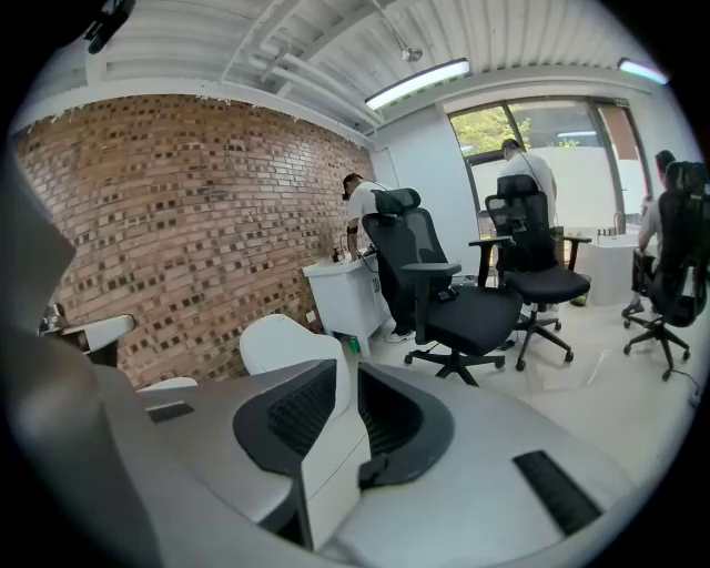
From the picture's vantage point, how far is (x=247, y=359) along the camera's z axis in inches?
31.50

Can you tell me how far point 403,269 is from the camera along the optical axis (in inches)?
23.47

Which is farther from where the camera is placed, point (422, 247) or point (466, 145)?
point (466, 145)

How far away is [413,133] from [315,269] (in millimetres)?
2482

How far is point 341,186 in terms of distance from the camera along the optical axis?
1875 mm

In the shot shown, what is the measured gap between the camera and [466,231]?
198.9 centimetres

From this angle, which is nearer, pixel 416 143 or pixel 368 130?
pixel 416 143

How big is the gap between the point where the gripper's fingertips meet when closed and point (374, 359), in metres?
1.314

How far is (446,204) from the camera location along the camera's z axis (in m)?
2.043

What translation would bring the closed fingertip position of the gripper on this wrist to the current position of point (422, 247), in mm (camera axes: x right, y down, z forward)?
(427, -226, 809)

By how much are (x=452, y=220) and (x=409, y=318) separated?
199.6cm

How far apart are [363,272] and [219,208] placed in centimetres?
114.4

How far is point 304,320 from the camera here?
1.418m

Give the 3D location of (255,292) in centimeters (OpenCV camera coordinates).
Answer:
(-67.3, 10.5, 110.7)

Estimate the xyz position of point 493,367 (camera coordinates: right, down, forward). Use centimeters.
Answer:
(90.9, 57.1, 78.9)

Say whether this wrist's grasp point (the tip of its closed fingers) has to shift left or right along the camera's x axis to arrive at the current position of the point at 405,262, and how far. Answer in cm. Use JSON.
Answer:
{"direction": "right", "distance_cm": 30.3}

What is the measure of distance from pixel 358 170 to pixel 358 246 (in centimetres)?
119.1

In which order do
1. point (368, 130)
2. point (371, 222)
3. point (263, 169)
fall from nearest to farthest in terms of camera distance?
point (371, 222), point (263, 169), point (368, 130)

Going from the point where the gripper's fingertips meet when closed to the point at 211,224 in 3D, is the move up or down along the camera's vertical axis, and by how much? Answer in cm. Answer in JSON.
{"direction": "up", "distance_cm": 39.6}

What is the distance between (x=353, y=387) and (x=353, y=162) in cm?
262.0

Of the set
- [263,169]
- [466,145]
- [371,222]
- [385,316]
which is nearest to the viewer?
[371,222]

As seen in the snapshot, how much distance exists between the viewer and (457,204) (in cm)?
195.2

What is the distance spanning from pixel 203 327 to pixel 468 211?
298.6 cm

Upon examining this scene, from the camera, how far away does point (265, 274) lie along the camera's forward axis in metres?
1.171

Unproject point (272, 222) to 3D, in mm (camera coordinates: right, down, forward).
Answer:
(-609, -437, 1220)

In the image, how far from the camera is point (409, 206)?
97.7 cm

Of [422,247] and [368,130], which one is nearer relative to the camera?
[422,247]
